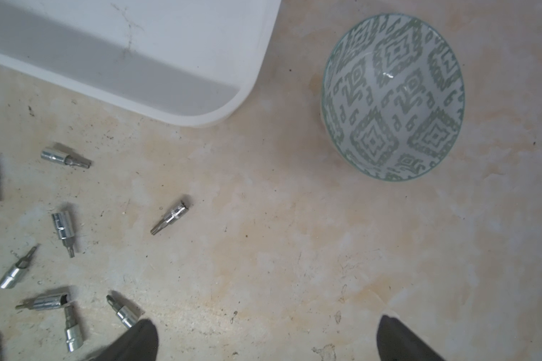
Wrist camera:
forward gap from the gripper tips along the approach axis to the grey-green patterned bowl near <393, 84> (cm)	17.7
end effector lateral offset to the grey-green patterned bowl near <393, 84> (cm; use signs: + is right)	11.4
